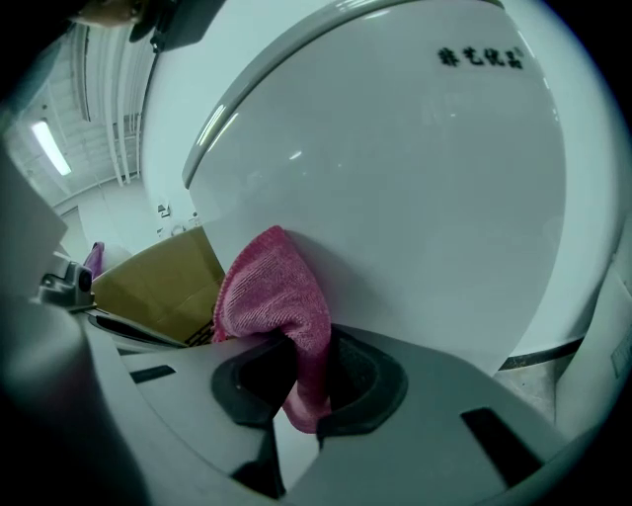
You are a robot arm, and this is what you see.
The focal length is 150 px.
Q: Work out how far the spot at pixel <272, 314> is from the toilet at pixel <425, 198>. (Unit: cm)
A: About 9.7 centimetres
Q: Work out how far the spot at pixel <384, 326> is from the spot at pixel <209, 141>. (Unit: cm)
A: About 21.8 centimetres
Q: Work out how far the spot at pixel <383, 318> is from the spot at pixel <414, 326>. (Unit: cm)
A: About 2.2 centimetres
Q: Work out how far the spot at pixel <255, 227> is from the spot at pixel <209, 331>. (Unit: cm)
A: About 30.8 centimetres
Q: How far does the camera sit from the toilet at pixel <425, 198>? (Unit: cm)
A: About 5.4 centimetres
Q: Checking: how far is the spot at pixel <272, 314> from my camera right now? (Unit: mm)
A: About 79 millimetres
